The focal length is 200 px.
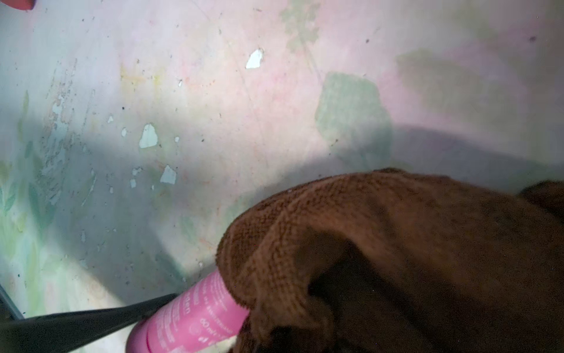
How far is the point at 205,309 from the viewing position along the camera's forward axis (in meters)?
0.101

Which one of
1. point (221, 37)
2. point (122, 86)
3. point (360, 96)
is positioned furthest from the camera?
point (122, 86)

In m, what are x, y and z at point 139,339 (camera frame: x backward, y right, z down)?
(-0.116, -0.084, 0.087)

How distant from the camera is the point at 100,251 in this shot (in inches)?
7.07

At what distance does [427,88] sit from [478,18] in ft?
0.091

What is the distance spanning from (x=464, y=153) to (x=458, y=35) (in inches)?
1.74

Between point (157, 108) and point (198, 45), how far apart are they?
0.053m

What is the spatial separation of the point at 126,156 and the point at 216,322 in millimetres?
144

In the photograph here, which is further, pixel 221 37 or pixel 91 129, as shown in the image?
pixel 91 129

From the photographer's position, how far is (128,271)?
0.162m

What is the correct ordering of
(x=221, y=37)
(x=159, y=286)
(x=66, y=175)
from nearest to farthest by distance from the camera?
1. (x=221, y=37)
2. (x=159, y=286)
3. (x=66, y=175)

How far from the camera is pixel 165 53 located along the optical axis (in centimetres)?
14.5

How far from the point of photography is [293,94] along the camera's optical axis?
0.343 feet

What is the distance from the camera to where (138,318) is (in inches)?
4.62

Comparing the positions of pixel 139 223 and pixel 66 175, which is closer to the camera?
pixel 139 223

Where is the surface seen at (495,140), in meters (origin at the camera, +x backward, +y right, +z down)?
(-0.074, 0.080, -0.014)

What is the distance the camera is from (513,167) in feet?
0.236

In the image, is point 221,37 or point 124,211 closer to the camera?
point 221,37

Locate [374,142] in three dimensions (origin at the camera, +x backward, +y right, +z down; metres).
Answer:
(-0.090, 0.042, -0.016)

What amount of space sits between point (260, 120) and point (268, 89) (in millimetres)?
16

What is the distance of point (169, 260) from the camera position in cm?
14.2

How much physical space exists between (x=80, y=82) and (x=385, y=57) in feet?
0.899

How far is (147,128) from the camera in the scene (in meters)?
0.153
